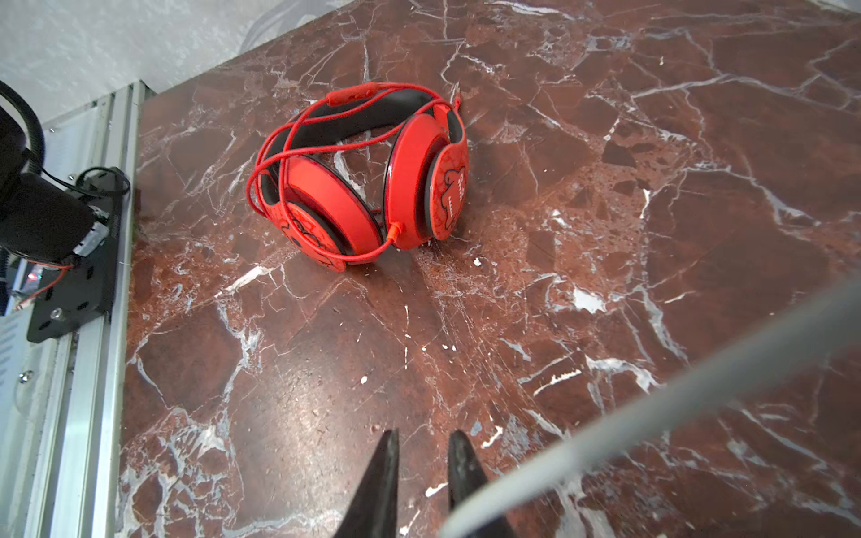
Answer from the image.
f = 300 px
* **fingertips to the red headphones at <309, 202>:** 15.1 cm
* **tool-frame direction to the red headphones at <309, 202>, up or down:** up
